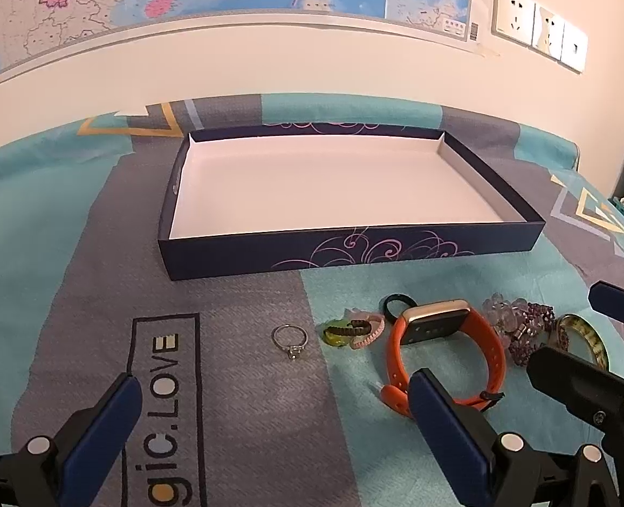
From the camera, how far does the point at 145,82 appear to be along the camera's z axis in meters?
0.340

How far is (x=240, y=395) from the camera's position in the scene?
14.3cm

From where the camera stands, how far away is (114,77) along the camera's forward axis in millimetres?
322

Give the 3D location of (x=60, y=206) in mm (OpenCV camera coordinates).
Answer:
(-245, -53, 257)

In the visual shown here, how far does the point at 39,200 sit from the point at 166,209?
8.08 inches

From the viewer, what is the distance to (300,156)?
1.087 feet

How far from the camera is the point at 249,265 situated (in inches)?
7.81

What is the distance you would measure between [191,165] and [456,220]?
0.251 metres

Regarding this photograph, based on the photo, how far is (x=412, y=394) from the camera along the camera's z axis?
0.348ft

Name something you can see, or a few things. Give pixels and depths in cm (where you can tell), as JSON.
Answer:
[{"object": "mottled bangle", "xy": [592, 341]}, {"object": "navy box", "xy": [352, 254], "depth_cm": 21.1}, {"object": "orange watch", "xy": [433, 319], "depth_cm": 16.1}, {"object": "silver ring", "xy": [291, 341]}]

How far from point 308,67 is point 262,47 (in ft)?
0.211

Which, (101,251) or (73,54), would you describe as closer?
(101,251)

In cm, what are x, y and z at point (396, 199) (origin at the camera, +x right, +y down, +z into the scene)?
(7.5, -4.8, 28.5)

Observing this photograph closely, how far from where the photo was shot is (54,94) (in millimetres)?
305

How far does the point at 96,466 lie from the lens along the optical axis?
60 mm

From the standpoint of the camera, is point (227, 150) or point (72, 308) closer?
point (72, 308)

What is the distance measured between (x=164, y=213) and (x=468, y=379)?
206mm

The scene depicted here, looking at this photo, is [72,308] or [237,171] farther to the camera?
[237,171]
